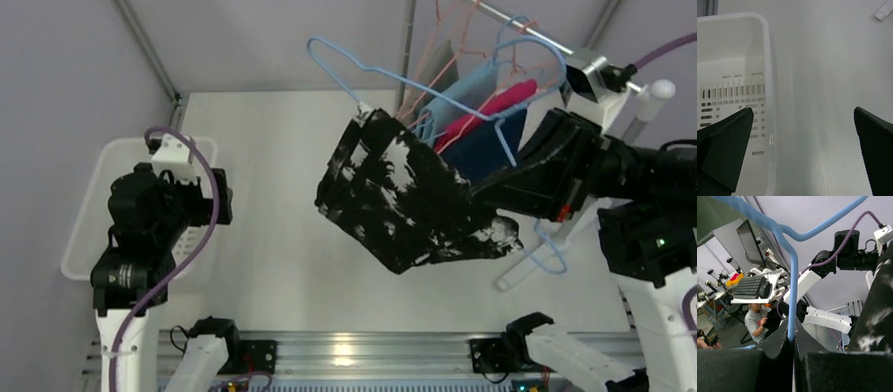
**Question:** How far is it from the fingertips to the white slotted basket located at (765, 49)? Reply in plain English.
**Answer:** Estimated at 0.196 meters.

